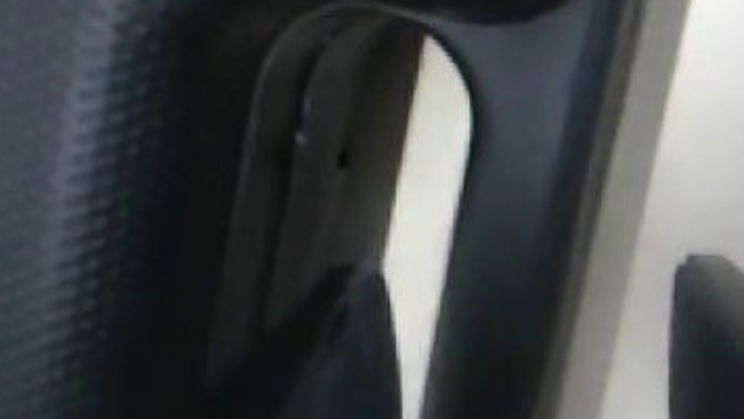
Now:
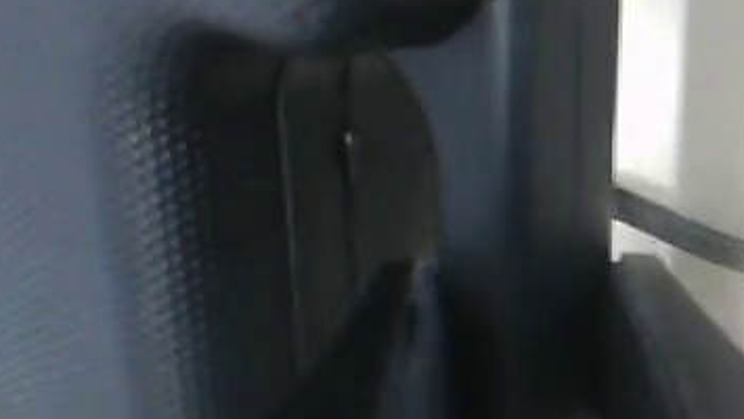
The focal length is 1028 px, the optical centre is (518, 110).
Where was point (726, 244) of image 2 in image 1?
out of view
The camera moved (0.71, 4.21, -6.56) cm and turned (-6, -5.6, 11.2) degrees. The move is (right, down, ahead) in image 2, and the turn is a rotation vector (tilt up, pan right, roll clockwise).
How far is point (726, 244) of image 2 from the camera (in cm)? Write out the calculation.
In image 1: out of view, so can't triangulate
Depth ≈ 22.0 cm
